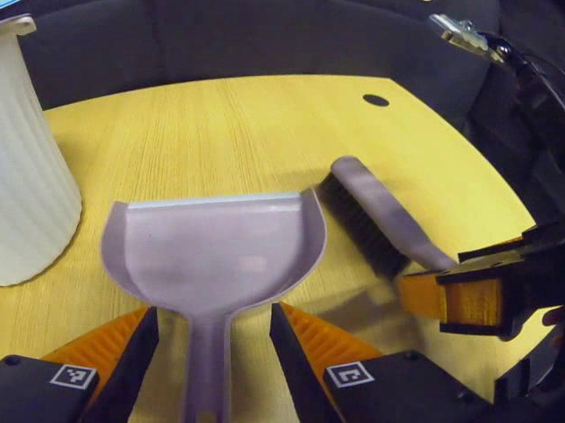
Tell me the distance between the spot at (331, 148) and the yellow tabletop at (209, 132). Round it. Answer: 14 cm.
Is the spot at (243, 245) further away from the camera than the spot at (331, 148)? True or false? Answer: False.
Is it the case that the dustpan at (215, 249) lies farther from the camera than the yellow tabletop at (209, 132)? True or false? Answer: False.
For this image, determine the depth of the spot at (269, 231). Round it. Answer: 22 cm.
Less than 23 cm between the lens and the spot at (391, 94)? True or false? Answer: False.
